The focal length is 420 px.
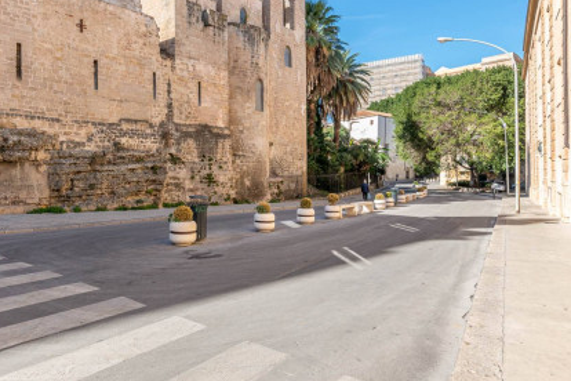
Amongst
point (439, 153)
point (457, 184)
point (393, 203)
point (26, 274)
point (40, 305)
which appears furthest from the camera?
point (457, 184)

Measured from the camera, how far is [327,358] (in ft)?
13.5

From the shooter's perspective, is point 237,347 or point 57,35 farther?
point 57,35

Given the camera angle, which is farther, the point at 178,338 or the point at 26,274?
the point at 26,274

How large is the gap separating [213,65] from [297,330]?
2374 cm

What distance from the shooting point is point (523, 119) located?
1917 inches

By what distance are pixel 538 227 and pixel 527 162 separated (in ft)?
92.6

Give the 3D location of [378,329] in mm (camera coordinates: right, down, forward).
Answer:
(1030, 1555, 5009)

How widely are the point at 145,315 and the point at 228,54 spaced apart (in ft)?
81.8

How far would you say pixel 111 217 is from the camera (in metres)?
16.1

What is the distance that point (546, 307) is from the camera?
539 centimetres

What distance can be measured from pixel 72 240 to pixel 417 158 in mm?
45227

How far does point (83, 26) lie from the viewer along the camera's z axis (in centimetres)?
1958

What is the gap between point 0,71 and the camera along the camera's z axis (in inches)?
654

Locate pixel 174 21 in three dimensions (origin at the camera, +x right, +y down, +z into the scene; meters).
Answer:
(-6.59, -9.99, 23.74)

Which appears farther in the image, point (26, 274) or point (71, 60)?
point (71, 60)

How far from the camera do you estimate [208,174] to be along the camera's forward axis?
25813 millimetres

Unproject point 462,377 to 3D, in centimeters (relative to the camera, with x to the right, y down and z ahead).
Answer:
(139, 148, 362)

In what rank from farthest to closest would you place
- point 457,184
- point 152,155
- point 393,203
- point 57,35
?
point 457,184, point 393,203, point 152,155, point 57,35

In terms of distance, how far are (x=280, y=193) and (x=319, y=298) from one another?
2577 cm

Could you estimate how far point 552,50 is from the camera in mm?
17382

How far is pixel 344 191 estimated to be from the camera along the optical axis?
1605 inches

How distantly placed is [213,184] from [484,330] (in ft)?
74.0
